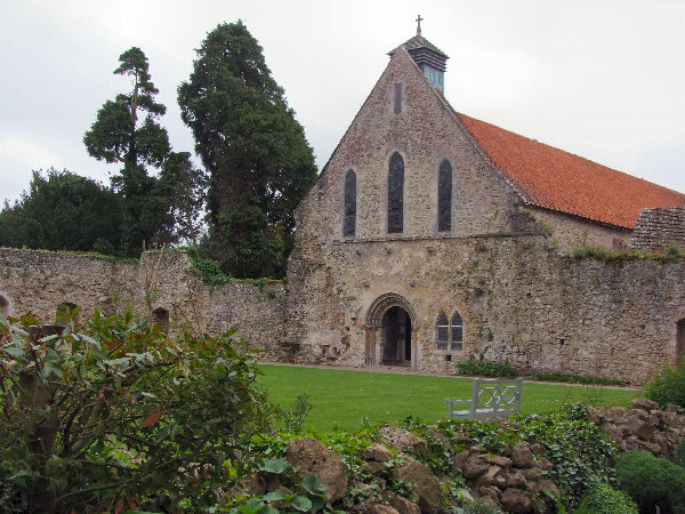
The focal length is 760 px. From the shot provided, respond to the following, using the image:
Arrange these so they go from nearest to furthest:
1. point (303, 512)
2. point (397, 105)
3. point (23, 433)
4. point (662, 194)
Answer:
point (23, 433), point (303, 512), point (397, 105), point (662, 194)

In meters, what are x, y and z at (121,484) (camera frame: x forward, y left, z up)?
(5.16, 1.50, -1.55)

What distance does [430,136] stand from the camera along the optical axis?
85.2 feet

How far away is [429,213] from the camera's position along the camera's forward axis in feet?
84.6

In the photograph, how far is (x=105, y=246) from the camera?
4125 cm

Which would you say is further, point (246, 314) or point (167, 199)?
point (167, 199)

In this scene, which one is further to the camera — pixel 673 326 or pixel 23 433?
pixel 673 326

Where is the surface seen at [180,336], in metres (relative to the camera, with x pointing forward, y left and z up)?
(5.80, 1.23, -0.61)

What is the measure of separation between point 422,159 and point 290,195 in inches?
552

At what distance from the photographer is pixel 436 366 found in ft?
82.5

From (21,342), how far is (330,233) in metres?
23.4

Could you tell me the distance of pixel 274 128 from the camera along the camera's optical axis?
1437 inches

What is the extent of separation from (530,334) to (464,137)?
22.5ft

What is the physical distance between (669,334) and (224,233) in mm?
21786

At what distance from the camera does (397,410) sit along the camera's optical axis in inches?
531

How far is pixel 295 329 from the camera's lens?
1116 inches

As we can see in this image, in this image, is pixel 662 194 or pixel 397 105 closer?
pixel 397 105

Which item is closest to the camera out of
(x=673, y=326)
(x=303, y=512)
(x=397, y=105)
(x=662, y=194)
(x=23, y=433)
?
(x=23, y=433)

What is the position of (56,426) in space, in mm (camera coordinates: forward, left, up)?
(5016, 1891, -1121)

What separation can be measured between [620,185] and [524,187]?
10604 mm

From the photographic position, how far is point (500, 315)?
2394 cm

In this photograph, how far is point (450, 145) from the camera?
25531 mm

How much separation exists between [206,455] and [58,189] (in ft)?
140
